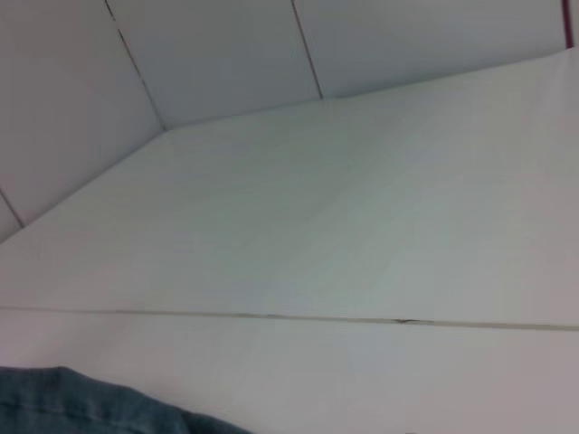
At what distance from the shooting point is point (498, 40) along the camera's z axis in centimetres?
80.6

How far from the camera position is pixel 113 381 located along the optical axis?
0.444m

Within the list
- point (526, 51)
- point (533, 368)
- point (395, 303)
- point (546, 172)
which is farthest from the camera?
point (526, 51)

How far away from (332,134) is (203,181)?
0.688 feet

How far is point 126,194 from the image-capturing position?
0.908m

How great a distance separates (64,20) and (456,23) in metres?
0.653

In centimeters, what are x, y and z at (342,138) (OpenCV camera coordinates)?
(6.8, -11.6, 79.6)

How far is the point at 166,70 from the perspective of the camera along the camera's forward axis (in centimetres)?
106.3

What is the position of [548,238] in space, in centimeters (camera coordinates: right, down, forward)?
(19.3, 1.5, 42.1)

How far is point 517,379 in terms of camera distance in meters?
0.312

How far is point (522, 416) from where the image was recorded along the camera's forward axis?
289 mm

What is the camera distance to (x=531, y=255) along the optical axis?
40.8 centimetres

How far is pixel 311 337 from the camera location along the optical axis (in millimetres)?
407

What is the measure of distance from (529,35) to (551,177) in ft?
1.240

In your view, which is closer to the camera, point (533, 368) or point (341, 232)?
point (533, 368)

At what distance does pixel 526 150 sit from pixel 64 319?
0.510 meters

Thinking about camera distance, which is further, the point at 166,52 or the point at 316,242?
the point at 166,52

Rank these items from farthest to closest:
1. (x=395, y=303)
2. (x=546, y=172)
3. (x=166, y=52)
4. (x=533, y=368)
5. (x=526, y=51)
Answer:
(x=166, y=52) > (x=526, y=51) > (x=546, y=172) > (x=395, y=303) > (x=533, y=368)

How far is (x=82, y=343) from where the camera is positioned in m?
0.520

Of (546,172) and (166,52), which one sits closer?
(546,172)

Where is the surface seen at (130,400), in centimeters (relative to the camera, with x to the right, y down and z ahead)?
(-11.7, 13.0, 39.4)

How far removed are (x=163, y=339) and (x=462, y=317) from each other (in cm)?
25.3

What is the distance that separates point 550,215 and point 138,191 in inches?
25.54
